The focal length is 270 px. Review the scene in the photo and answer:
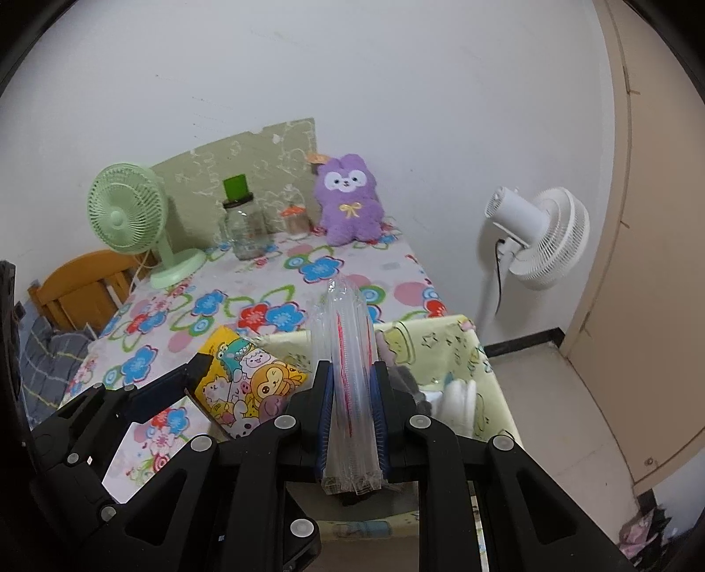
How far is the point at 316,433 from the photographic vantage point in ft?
0.24

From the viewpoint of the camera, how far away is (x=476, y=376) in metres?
0.17

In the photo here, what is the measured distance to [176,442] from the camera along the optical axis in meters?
0.23

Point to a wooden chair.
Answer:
[83, 281]

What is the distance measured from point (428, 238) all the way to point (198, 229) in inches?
25.75

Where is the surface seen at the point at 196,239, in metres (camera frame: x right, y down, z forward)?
(-0.439, -0.178, 0.673)

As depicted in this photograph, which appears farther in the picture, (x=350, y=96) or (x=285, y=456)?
(x=350, y=96)

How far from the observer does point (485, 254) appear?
2.564ft

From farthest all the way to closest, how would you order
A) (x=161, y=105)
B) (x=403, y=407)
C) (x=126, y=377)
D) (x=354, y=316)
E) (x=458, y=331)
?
(x=161, y=105)
(x=126, y=377)
(x=458, y=331)
(x=354, y=316)
(x=403, y=407)

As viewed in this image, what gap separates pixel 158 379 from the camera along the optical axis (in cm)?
12.3

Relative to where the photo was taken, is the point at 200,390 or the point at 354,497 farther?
the point at 354,497

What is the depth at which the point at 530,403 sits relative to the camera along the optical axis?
905 millimetres

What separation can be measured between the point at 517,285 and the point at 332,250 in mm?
741

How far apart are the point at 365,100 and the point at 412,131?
13.9 cm

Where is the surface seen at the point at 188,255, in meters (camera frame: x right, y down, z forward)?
(-0.421, -0.121, 0.611)

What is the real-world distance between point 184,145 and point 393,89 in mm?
538

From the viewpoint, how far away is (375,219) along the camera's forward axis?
21.85 inches

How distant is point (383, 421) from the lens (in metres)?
0.08

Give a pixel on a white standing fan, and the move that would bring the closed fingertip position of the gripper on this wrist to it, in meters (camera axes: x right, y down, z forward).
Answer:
[537,237], offset (0.454, -0.192, 0.404)
